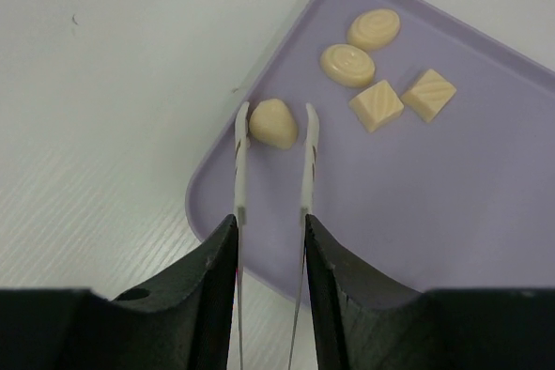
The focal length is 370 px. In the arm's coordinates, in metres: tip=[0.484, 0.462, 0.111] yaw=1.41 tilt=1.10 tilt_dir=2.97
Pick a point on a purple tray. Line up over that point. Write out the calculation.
Purple tray: pixel (461, 200)
Going straight down, the gripper lands at: (267, 238)
Gap right in the picture ≈ 0.129 m
Gap up in the picture ≈ 0.024 m
Picture right, in the arm's axes = (cos(yaw), sin(yaw)) = (cos(1.41), sin(1.41)) = (0.160, 0.987)
Picture up, in the arm's axes = (-sin(yaw), cos(yaw)) = (-0.987, 0.160)
Move = gap right × picture right + gap up × picture up = 0.129 × (0.160, 0.987) + 0.024 × (-0.987, 0.160) = (-0.003, 0.131) m
Goal = tip + move = (0.484, 0.462) + (-0.003, 0.131) = (0.481, 0.593) m
Length of the move = √((-0.003)² + 0.131²) = 0.131 m
Already lined up (within 0.02 m)? 0.131 ≥ 0.02, so no
